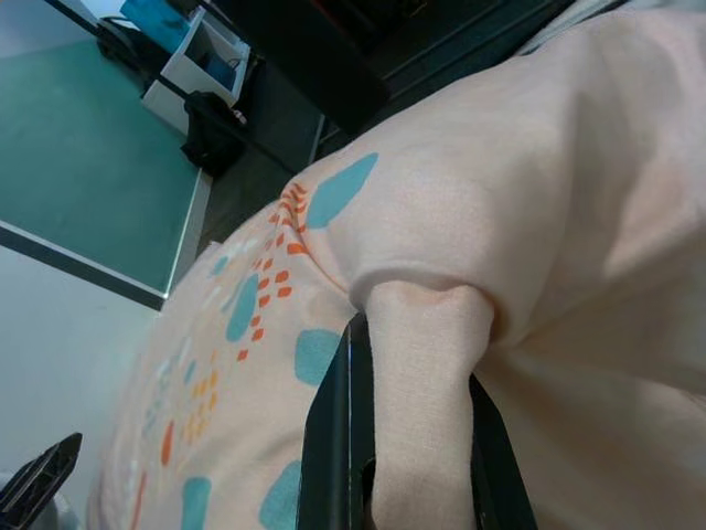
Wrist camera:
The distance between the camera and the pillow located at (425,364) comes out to 0.07 meters.
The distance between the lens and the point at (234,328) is 0.17 meters.
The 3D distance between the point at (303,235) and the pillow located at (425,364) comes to 0.09 meters.
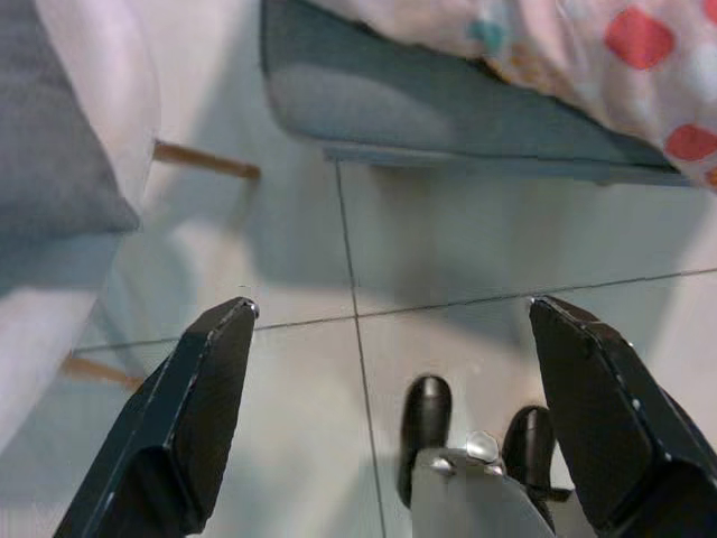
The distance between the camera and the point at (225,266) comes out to 0.72 meters.
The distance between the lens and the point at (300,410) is 0.70 meters.
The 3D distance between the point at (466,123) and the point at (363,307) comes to 0.41 meters.
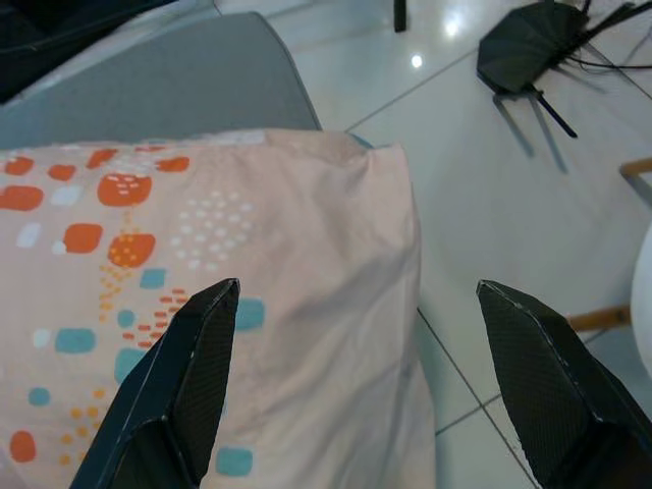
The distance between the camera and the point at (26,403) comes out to 0.23 meters.
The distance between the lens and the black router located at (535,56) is 0.79 meters.
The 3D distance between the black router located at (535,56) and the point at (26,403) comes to 0.92 meters.
